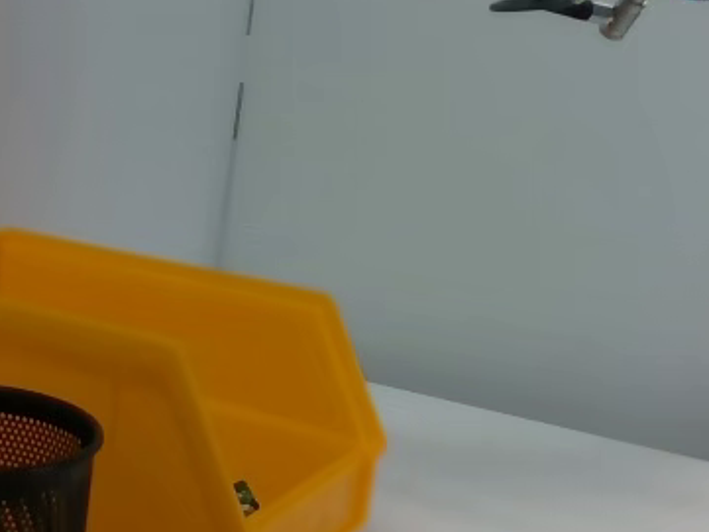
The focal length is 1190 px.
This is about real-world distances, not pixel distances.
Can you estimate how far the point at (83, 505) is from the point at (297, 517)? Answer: Around 4.9 inches, point to point.
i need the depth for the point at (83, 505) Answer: Roughly 13.7 inches.
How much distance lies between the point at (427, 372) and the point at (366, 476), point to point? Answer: About 15.4 inches, straight-line.
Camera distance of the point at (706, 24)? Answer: It's roughly 32.9 inches from the lens.
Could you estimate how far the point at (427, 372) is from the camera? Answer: Depth: 35.9 inches.
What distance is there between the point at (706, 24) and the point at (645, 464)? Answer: About 11.8 inches apart.
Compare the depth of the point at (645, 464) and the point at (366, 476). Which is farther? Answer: The point at (645, 464) is the more distant one.
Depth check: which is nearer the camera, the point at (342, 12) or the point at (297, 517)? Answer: Should be the point at (297, 517).
